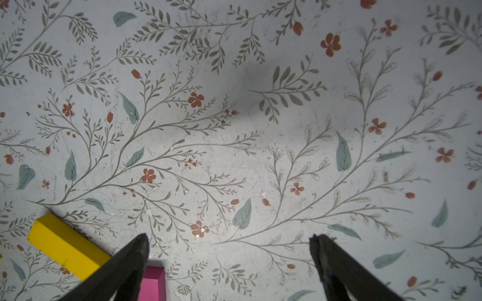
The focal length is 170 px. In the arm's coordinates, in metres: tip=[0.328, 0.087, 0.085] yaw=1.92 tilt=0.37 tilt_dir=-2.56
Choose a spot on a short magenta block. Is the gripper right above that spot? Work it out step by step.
Short magenta block: at (153, 284)
Where the gripper would land: (242, 192)
Offset right in the image ≈ -0.093 m
Offset up in the image ≈ -0.094 m
Image right, in the arm's axes = (cos(yaw), sin(yaw)) = (cos(1.92), sin(1.92)) = (-0.342, 0.940)
Image up, in the arm's axes = (-sin(yaw), cos(yaw)) = (-0.940, -0.342)
Move = offset right × image right + offset up × image up = -0.093 × (-0.342, 0.940) + (-0.094) × (-0.940, -0.342) = (0.120, -0.055) m
Goal = tip + move = (0.328, 0.087) + (0.120, -0.055) = (0.448, 0.032) m
Distance to move = √(0.120² + (-0.055)²) = 0.132 m
Lined up (within 0.02 m)? 0.132 ≥ 0.02, so no
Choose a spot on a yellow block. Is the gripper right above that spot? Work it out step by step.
Yellow block: at (52, 236)
Where the gripper would land: (242, 192)
Offset right in the image ≈ -0.201 m
Offset up in the image ≈ -0.048 m
Image right, in the arm's axes = (cos(yaw), sin(yaw)) = (cos(1.92), sin(1.92)) = (-0.342, 0.940)
Image up, in the arm's axes = (-sin(yaw), cos(yaw)) = (-0.940, -0.342)
Move = offset right × image right + offset up × image up = -0.201 × (-0.342, 0.940) + (-0.048) × (-0.940, -0.342) = (0.114, -0.173) m
Goal = tip + move = (0.328, 0.087) + (0.114, -0.173) = (0.442, -0.086) m
Distance to move = √(0.114² + (-0.173)²) = 0.207 m
Lined up (within 0.02 m)? 0.207 ≥ 0.02, so no
